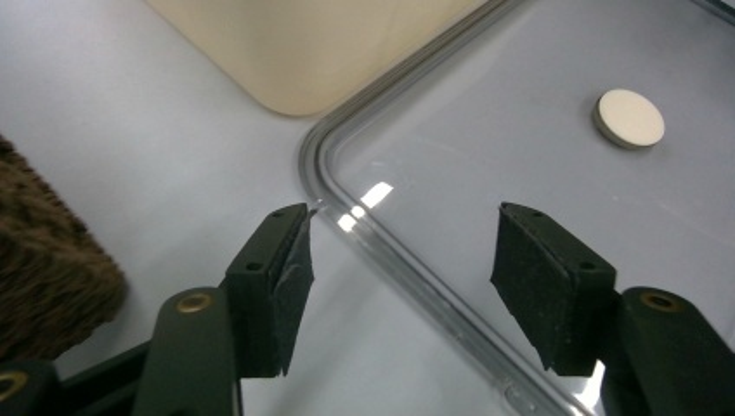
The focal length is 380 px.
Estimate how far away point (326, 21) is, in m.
0.12
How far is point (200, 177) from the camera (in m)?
0.15
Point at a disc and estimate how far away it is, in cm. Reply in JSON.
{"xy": [630, 118], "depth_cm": 19.5}
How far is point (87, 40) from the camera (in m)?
0.17
